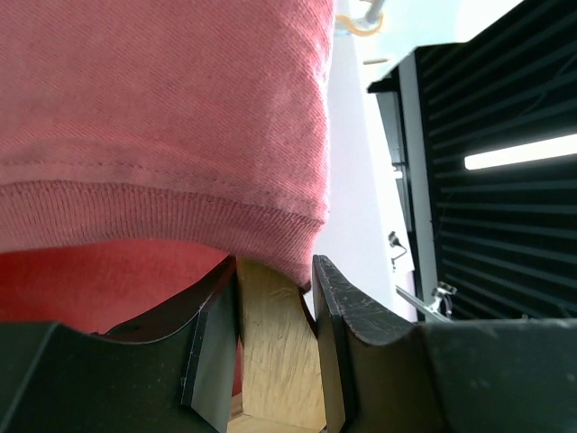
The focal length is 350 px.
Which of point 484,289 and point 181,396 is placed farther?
point 484,289

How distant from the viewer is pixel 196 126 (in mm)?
104

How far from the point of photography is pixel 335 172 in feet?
2.29

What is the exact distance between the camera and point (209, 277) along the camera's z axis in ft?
0.38

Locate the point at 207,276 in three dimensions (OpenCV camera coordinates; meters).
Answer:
(-0.027, 0.018, 0.116)

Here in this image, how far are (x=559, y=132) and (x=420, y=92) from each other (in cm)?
189.9

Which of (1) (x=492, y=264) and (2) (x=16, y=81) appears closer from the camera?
(2) (x=16, y=81)

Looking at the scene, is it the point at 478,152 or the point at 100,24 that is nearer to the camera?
the point at 100,24

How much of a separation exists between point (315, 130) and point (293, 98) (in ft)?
0.04

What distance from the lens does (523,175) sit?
2500 millimetres

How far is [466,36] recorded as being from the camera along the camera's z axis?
1338mm

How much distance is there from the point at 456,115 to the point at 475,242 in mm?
1171

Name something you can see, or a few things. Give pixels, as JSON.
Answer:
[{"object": "hanger", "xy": [274, 369]}]

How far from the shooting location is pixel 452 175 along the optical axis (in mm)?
3426

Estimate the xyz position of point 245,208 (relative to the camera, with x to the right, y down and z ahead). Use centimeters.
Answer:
(-1.3, -0.4, 10.2)

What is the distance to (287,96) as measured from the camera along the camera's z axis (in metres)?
0.11

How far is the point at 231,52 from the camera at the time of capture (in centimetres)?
10.5
